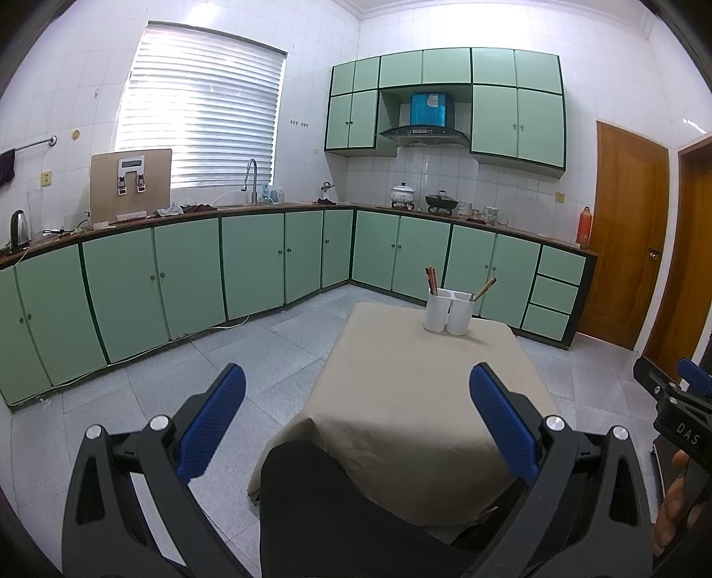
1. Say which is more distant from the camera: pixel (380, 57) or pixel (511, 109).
pixel (380, 57)
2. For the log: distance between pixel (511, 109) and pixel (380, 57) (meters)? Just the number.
1.40
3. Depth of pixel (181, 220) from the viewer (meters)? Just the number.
1.23
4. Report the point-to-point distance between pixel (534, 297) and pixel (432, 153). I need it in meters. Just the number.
1.69
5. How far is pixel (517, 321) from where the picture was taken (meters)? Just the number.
1.87
